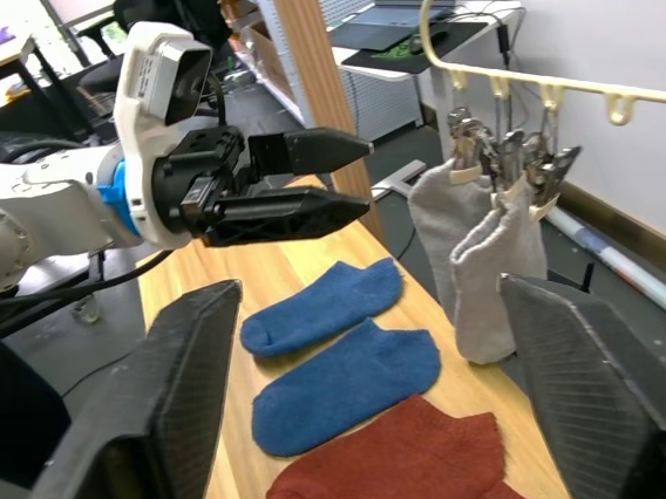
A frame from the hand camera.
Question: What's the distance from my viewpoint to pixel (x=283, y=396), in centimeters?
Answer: 41.1 cm

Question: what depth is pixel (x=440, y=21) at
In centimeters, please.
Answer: 109.8 cm

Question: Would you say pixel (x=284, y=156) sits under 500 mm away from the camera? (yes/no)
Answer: yes

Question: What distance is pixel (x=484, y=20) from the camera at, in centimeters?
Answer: 101.6 cm

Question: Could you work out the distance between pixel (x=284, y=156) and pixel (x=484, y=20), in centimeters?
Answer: 94.8 cm

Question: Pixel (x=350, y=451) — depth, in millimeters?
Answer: 362 mm

